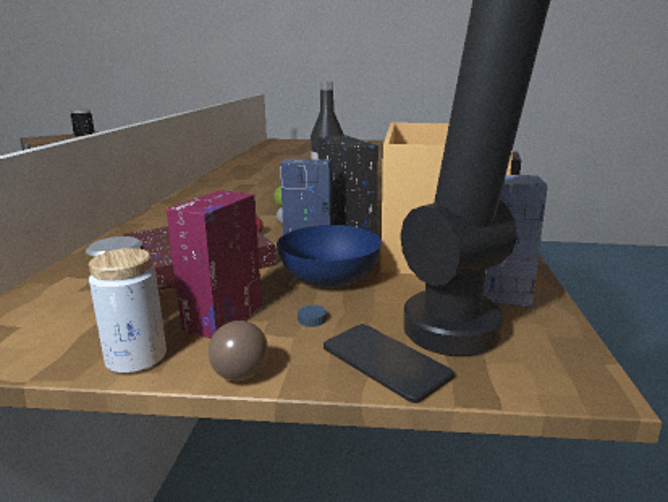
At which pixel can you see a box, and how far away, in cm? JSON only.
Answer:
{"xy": [351, 180], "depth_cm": 92.5}

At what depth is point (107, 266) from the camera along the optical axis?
55.2 cm

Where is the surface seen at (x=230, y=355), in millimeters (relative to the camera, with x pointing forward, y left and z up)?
(542, 109, -111)

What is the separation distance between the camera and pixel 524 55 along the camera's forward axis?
1.580 feet

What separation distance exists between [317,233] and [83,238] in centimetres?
47.4

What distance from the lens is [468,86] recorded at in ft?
1.672

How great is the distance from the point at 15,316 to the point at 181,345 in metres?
0.273

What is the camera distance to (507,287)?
726 millimetres

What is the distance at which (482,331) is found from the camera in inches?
23.74

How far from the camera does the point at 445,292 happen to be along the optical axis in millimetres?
613

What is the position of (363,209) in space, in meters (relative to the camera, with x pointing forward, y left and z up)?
(0.955, -0.058, 0.081)

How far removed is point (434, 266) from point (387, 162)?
0.831 ft

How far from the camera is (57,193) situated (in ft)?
3.006

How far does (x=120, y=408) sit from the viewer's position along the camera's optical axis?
0.574 metres

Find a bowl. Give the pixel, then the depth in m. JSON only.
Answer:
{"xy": [329, 248], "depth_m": 0.890}

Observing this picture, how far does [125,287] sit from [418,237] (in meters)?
0.338
